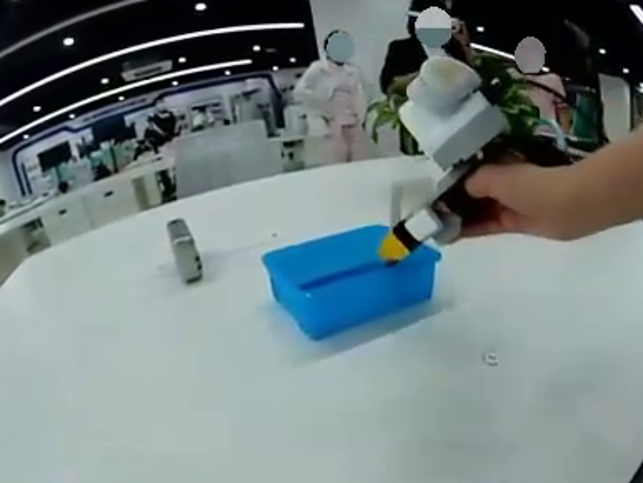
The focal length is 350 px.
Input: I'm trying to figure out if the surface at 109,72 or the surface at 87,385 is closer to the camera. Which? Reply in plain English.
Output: Of the surface at 109,72 and the surface at 87,385, the shallower in depth is the surface at 87,385.
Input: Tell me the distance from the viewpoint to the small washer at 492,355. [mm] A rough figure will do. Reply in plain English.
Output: In this image, the depth of the small washer at 492,355 is roughly 284 millimetres.
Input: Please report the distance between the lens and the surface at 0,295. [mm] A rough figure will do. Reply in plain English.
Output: Measured from the camera, the surface at 0,295 is 578 millimetres away.
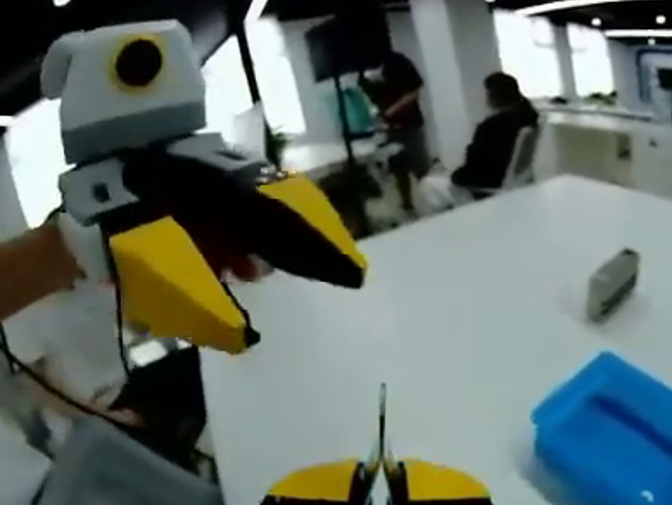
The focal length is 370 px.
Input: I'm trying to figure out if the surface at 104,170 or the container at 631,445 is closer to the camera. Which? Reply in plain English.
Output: Of the surface at 104,170 and the container at 631,445, the shallower in depth is the surface at 104,170.
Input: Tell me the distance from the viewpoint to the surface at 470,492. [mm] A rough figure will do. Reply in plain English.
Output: In this image, the depth of the surface at 470,492 is roughly 74 millimetres.
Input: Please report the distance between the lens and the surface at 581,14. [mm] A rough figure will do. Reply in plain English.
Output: Measured from the camera, the surface at 581,14 is 3776 millimetres away.
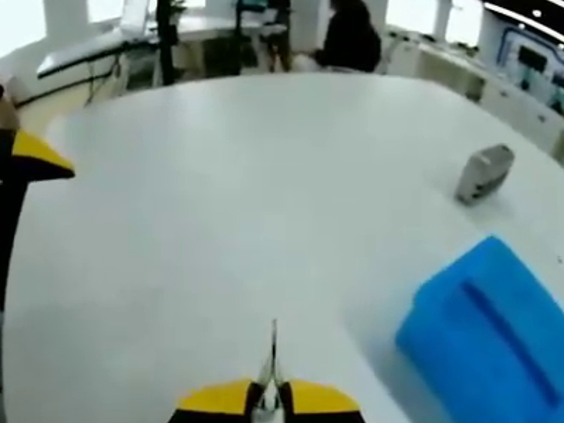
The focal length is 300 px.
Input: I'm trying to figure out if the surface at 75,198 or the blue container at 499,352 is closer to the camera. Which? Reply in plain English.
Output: Of the surface at 75,198 and the blue container at 499,352, the shallower in depth is the blue container at 499,352.
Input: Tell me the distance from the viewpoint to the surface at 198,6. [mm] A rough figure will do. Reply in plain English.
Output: In this image, the depth of the surface at 198,6 is roughly 3277 millimetres.
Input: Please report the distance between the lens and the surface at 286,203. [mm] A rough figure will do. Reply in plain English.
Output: Measured from the camera, the surface at 286,203 is 295 millimetres away.
